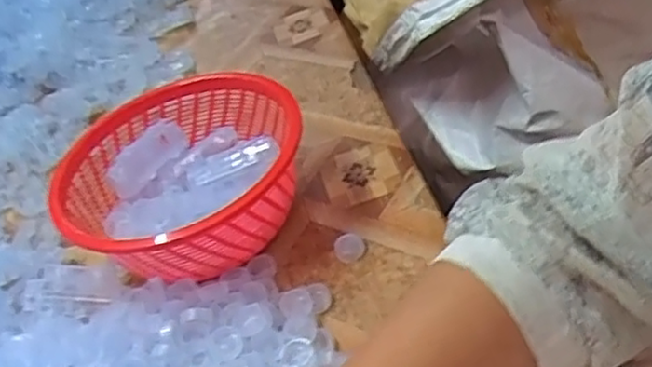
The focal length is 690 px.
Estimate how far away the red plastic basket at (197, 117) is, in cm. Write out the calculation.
Opposite edges: (50, 177), (296, 175)
Real span ≈ 17.9 cm
Span in pixels = √((296 - 50)² + (177 - 175)²) = 246 px
Depth = focal length × real span / span in pixels = 690 × 17.9 / 246 = 50.2 cm
